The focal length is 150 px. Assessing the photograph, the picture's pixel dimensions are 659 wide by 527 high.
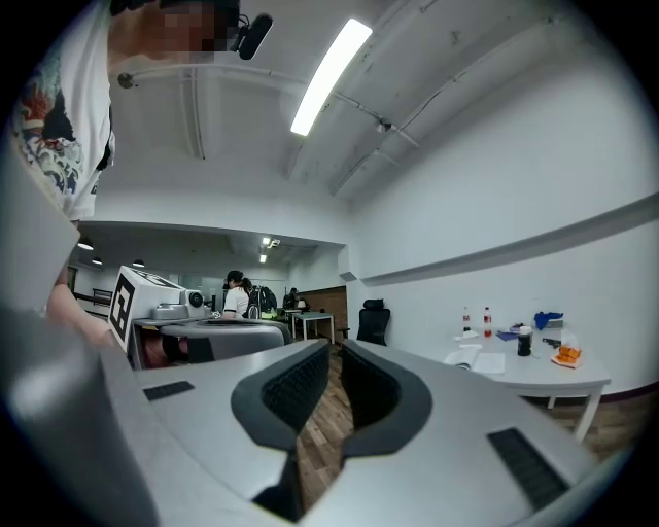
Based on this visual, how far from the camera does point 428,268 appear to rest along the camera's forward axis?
164.8 centimetres

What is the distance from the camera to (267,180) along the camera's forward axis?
2234mm

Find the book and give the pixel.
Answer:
[484, 361]

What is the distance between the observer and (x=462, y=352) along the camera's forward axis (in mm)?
725

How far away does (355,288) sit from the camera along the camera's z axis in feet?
8.799

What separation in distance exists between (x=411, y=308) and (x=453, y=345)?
0.671 metres

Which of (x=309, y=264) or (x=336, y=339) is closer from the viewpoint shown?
(x=336, y=339)

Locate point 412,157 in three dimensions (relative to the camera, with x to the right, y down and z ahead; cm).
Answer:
(105.9, -140.9, 166.2)

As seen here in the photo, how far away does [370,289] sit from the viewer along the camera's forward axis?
8.366 feet

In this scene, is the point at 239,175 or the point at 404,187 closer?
the point at 404,187

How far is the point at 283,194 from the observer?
233.7cm

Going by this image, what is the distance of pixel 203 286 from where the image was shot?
13.997 feet

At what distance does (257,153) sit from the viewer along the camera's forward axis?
6.569 ft

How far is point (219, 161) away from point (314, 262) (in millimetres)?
3407

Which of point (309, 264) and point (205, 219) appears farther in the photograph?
point (309, 264)

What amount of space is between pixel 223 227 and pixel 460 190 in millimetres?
2847

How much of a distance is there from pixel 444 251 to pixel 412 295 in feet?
2.310

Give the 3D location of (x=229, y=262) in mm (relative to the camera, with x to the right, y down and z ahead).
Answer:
(-3312, -93, 4546)
